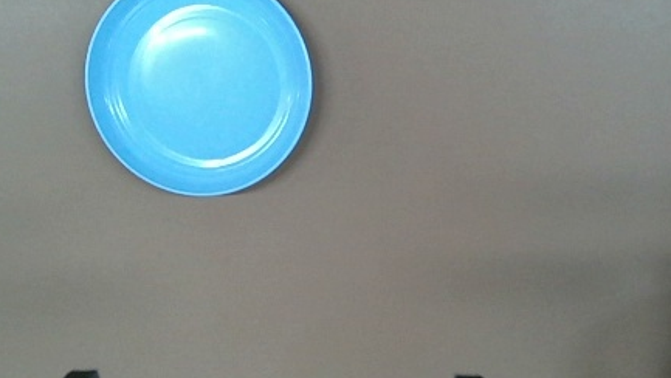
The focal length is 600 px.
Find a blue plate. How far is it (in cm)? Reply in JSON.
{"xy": [200, 81], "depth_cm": 54.3}
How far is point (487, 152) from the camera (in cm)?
55.2
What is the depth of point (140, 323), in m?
0.594
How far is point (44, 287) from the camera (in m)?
0.590
